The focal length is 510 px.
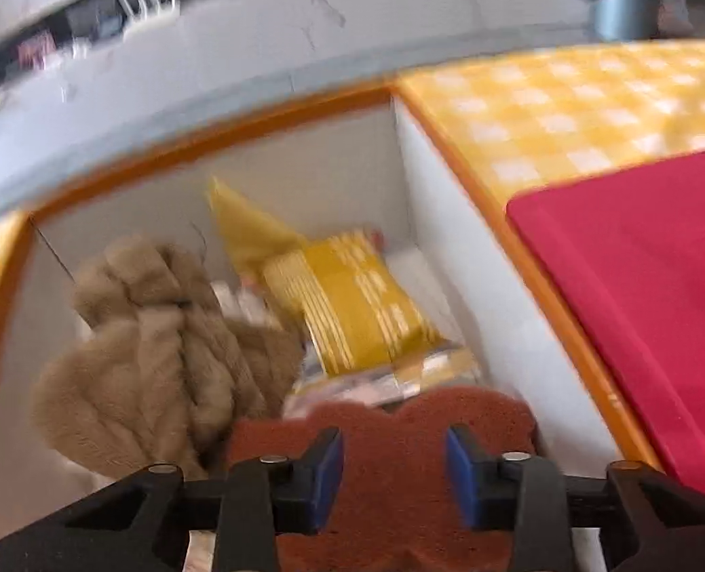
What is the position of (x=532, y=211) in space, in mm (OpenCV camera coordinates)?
(55, -24, 149)

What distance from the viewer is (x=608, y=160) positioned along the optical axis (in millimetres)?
326

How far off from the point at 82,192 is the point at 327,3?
1.354 metres

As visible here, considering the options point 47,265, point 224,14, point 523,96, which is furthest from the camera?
point 224,14

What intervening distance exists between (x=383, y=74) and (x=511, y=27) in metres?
0.534

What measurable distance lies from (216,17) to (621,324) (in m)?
1.503

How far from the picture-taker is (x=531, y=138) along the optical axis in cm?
35.8

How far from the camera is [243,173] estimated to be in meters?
0.255

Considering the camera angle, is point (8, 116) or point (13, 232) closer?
point (13, 232)

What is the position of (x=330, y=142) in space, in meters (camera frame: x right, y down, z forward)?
(-0.012, -0.074, 0.255)

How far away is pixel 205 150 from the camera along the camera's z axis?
24.0 cm

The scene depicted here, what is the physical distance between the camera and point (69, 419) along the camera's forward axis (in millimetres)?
160

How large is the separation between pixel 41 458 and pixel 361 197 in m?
0.214

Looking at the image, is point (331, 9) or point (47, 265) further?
point (331, 9)

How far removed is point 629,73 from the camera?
0.416m

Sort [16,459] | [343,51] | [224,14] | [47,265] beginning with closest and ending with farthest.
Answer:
1. [16,459]
2. [47,265]
3. [224,14]
4. [343,51]

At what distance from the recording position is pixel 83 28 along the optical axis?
138.1cm

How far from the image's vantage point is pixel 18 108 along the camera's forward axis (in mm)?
1304

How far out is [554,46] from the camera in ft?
4.382

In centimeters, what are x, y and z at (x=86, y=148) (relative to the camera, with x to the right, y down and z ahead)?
(-85.6, -44.8, 142.5)

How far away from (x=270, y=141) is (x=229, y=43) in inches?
52.64

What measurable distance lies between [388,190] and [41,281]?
20.0cm
